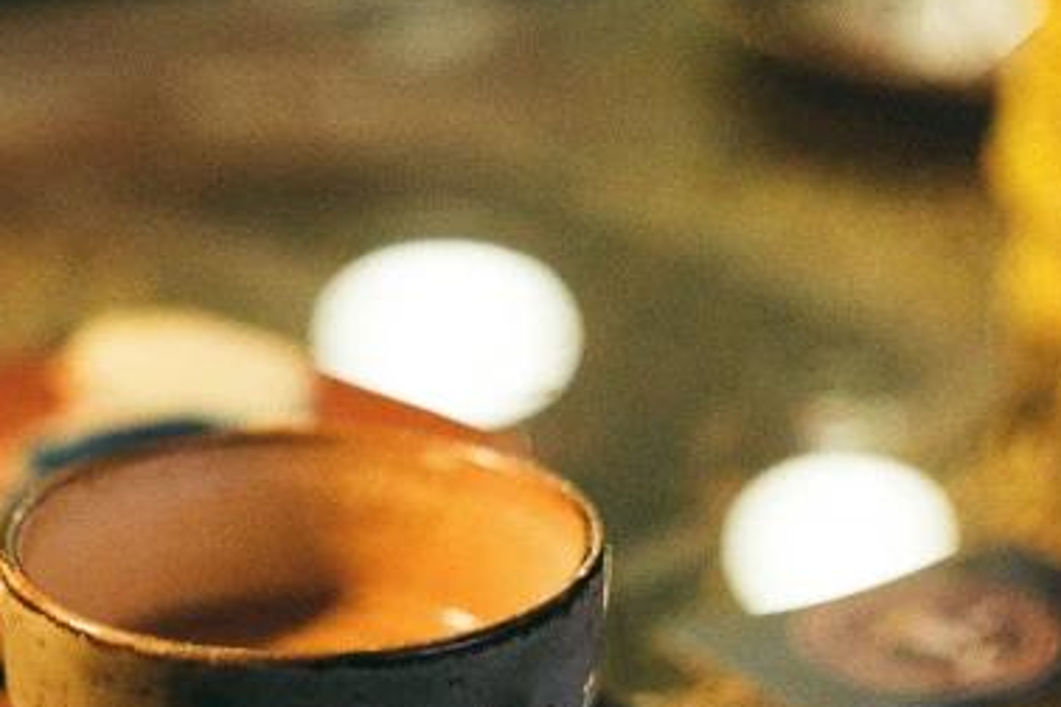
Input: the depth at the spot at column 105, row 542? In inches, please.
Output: Roughly 24.2 in.
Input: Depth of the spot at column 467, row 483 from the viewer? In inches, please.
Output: Roughly 24.8 in.
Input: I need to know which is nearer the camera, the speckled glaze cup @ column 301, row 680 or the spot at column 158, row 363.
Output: The speckled glaze cup @ column 301, row 680.
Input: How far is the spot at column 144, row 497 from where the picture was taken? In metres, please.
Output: Roughly 0.622 m.
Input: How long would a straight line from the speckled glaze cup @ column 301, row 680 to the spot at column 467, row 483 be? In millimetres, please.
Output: Roughly 87 mm.
